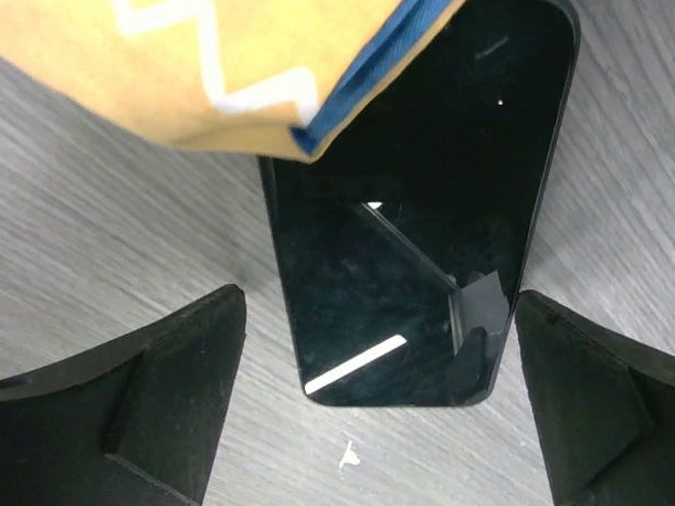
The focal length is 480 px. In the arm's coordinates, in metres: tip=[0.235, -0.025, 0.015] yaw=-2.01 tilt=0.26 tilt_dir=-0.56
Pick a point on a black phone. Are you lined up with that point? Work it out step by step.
Black phone: at (404, 215)
Going straight down, the gripper lands at: (378, 301)
Offset right in the image ≈ 0.007 m
Offset up in the image ≈ 0.032 m
Image right, in the arm's axes = (cos(yaw), sin(yaw)) = (cos(-2.01), sin(-2.01)) = (-0.425, -0.905)
Image up, in the arm's axes = (-sin(yaw), cos(yaw)) = (0.905, -0.425)
Move = offset right × image right + offset up × image up = 0.007 × (-0.425, -0.905) + 0.032 × (0.905, -0.425) = (0.026, -0.020) m
New position = tip + move = (0.235, -0.025) + (0.026, -0.020) = (0.261, -0.045) m
Distance to move = √(0.026² + (-0.020)²) = 0.033 m
Lined up (within 0.02 m)? 0.033 ≥ 0.02, so no
